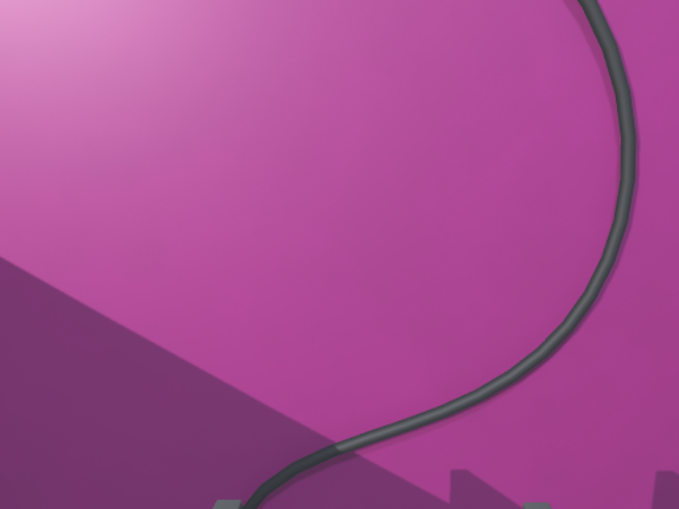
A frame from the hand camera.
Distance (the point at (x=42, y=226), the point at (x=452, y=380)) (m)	0.175
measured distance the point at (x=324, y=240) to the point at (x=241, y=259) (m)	0.034
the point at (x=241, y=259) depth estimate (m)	0.234
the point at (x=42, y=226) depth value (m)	0.234
